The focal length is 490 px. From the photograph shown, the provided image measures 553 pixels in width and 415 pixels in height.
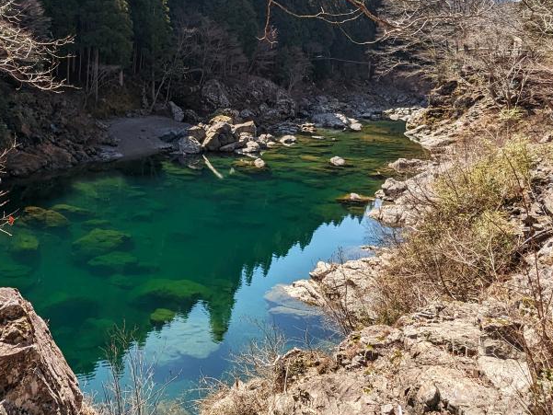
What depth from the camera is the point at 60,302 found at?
10.2m

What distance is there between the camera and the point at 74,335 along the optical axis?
30.4 ft

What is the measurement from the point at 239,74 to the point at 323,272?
2549 centimetres

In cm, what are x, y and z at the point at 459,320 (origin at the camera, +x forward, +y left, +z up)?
(578, -187, -112)

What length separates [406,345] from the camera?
18.1 feet

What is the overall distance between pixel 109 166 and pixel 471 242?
15929mm

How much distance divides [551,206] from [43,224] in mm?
12070

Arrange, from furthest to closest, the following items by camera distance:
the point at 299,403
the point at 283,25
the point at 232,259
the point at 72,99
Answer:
the point at 283,25, the point at 72,99, the point at 232,259, the point at 299,403

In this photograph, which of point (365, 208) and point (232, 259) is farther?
point (365, 208)

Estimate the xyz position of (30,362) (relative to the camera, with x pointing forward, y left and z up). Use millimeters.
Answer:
(4575, 2308, -1421)

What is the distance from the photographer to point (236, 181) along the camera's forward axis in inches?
769

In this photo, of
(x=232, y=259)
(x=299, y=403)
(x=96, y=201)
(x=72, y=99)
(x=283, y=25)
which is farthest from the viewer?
(x=283, y=25)

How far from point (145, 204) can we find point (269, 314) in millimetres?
7373

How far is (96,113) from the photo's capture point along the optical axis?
25115 mm

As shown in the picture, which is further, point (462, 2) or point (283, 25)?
point (283, 25)

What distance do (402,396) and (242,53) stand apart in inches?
1221

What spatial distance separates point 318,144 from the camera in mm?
26390

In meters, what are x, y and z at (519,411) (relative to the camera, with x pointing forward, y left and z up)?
(4.15, -1.71, -1.42)

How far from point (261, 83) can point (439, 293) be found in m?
30.7

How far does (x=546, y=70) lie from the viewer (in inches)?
381

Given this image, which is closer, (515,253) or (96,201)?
(515,253)

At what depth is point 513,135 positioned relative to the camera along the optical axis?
13.1m

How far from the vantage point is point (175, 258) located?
42.9 ft
